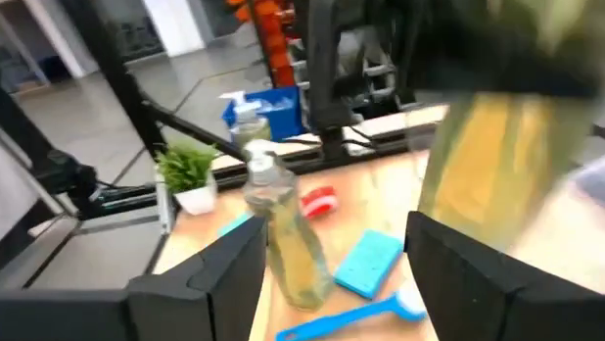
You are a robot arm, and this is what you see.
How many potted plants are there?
There is one potted plant.
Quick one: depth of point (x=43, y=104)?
527.9 cm
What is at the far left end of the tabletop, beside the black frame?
It is a small green plant in a white pot.
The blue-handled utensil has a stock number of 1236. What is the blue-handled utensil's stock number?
Its stock number is 1236.
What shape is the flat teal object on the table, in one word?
Rectangular
